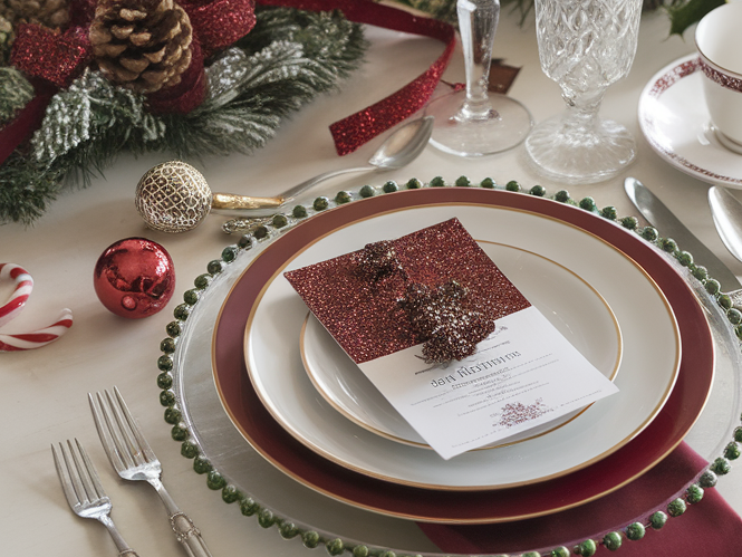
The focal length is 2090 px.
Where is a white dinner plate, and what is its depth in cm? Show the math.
Position in the image: (514, 455)
Endpoints: (248, 371), (678, 341)
Apparent size = √((678 - 248)² + (371 - 341)²) = 431 px
Real size ≈ 21.7 cm
Distance = focal length × real size / apparent size = 2090 × 21.7 / 431 = 105.2 cm
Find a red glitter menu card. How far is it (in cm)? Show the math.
Position in the image: (450, 338)
Endpoints: (295, 268), (572, 411)
Apparent size = √((572 - 295)² + (411 - 268)²) = 312 px
Real size ≈ 16.0 cm
Distance = focal length × real size / apparent size = 2090 × 16.0 / 312 = 107.2 cm
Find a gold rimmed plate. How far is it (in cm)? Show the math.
Position in the image: (538, 290)
Endpoints: (315, 390), (608, 305)
Apparent size = √((608 - 315)² + (390 - 305)²) = 305 px
Real size ≈ 15.7 cm
Distance = focal length × real size / apparent size = 2090 × 15.7 / 305 = 107.6 cm
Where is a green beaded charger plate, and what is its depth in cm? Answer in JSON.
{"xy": [391, 530], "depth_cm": 100.0}
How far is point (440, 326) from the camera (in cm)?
106.5
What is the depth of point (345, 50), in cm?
132.8
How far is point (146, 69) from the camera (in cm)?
122.1
